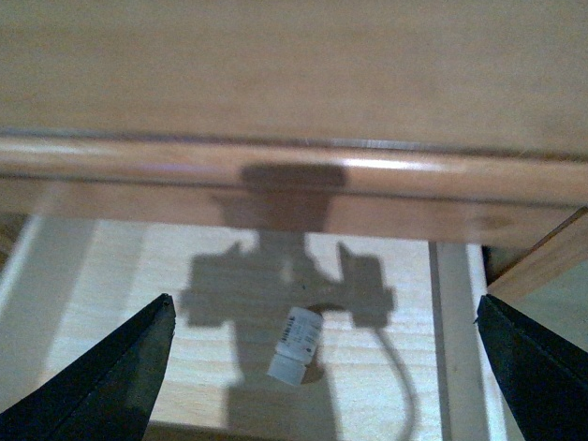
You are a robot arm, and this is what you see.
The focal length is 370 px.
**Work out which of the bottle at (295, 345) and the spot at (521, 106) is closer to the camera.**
The spot at (521, 106).

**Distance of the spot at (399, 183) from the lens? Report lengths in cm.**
15.1 cm.

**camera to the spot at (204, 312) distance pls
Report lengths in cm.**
33.8 cm.

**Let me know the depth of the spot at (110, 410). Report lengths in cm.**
7.2 cm.

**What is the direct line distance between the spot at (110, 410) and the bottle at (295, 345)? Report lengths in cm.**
24.3 cm.

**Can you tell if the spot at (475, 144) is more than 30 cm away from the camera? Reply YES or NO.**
NO.

